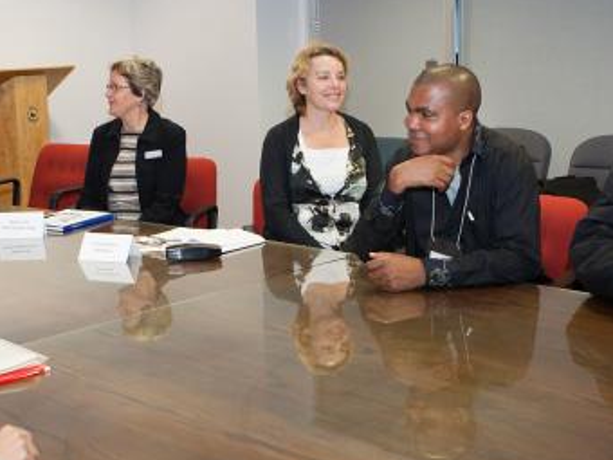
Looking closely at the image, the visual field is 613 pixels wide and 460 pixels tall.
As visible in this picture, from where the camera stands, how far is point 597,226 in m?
2.67

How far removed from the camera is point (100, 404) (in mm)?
1711

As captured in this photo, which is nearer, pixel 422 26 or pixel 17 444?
pixel 17 444

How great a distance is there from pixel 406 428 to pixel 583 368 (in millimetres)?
476

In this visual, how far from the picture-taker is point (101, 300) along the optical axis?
8.22 feet

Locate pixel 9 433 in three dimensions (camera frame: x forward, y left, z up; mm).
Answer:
(1364, 441, -304)

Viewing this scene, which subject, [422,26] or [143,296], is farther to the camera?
[422,26]

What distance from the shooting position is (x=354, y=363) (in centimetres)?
193

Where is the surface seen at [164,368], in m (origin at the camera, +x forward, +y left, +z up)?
(1.91, 0.29, -0.28)

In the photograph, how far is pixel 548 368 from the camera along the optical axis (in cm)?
190

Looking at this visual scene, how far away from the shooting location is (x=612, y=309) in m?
2.32

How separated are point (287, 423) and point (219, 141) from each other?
558 cm

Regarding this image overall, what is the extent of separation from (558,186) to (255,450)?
374 cm

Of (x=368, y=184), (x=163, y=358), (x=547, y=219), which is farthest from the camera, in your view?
(x=368, y=184)

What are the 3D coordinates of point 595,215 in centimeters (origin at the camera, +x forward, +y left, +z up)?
(270, -79, 4)

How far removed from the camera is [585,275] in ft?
7.98

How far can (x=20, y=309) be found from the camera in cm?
242

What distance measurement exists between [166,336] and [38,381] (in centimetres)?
37

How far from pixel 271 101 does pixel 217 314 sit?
4602 mm

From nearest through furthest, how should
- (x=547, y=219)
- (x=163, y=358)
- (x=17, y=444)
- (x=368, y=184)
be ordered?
(x=17, y=444) → (x=163, y=358) → (x=547, y=219) → (x=368, y=184)

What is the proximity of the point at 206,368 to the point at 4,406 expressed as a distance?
16.2 inches

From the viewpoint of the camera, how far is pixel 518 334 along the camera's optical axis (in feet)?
6.97

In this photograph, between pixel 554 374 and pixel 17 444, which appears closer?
pixel 17 444
